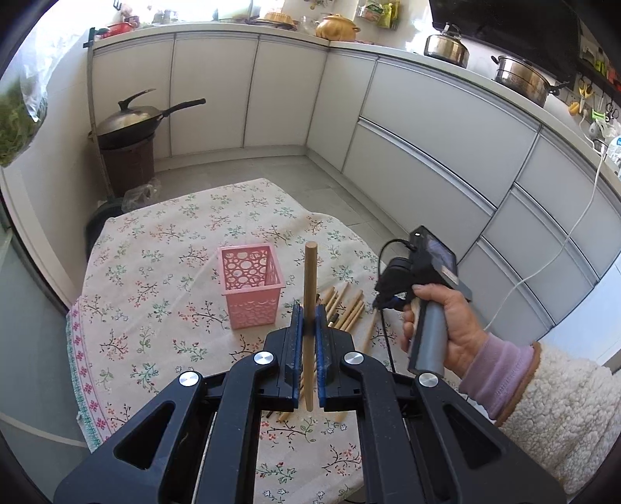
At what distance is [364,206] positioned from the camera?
118.0cm

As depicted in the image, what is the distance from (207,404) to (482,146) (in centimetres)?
85.4

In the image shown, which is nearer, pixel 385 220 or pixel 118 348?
pixel 118 348

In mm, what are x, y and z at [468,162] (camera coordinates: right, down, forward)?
(519, -300, 621)

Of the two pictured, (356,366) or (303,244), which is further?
(303,244)

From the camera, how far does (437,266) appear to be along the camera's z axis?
0.237 m

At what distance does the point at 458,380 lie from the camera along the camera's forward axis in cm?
32.6

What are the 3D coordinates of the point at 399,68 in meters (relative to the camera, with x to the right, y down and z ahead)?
(0.357, -0.745, 0.699)

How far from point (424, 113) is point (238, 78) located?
0.861 meters

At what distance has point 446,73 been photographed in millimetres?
549

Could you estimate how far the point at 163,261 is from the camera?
14.75 inches

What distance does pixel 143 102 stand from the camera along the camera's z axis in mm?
718

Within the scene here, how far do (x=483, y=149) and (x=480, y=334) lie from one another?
0.667 meters

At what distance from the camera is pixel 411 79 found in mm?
678

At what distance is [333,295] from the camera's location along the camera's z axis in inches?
16.29

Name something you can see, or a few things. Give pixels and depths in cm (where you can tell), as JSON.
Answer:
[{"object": "pink basket", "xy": [252, 285]}, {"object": "flowered cloth", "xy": [163, 310], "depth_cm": 31.7}]

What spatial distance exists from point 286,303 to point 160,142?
3.576ft

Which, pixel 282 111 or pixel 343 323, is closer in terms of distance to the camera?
pixel 343 323
